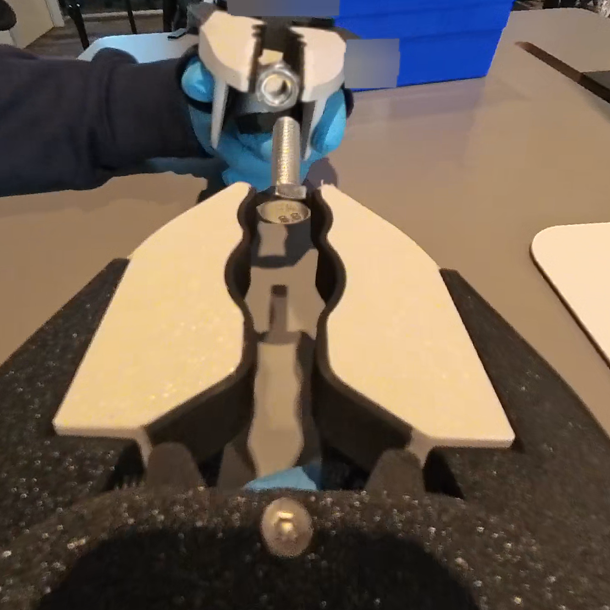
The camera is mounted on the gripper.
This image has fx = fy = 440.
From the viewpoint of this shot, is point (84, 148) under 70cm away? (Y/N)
Y
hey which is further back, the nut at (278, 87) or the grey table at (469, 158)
the grey table
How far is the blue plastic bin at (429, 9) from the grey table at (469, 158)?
16.3cm
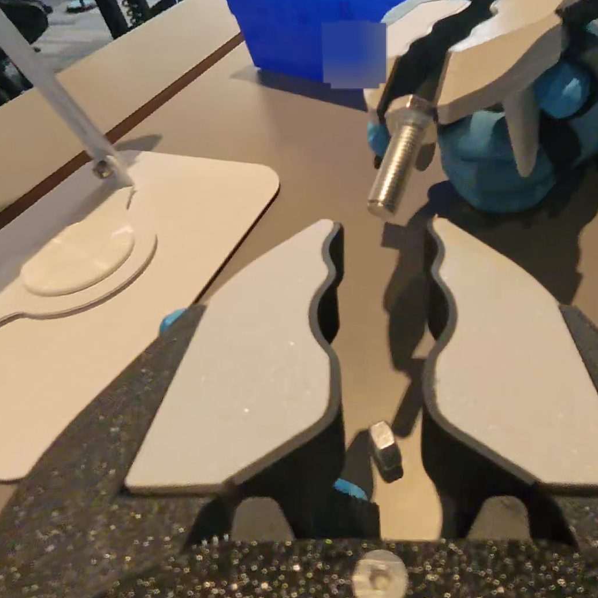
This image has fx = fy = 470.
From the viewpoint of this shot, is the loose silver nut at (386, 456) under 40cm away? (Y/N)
Y
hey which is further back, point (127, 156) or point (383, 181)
point (127, 156)
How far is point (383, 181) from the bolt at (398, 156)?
0.9cm
